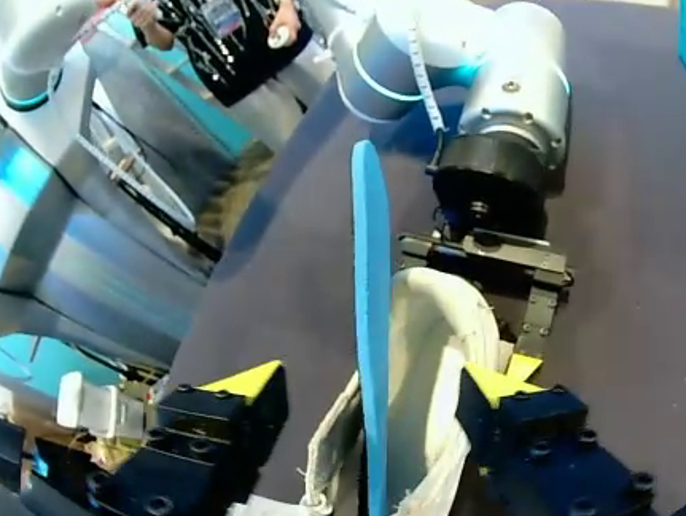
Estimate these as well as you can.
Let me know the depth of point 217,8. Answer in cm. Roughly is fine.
71cm.
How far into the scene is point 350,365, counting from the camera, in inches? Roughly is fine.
11in.
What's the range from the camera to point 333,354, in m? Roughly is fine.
0.30m.
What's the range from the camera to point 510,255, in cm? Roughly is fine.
21cm.
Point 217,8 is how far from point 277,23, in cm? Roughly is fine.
20cm.
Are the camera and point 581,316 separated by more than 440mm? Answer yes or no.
No.
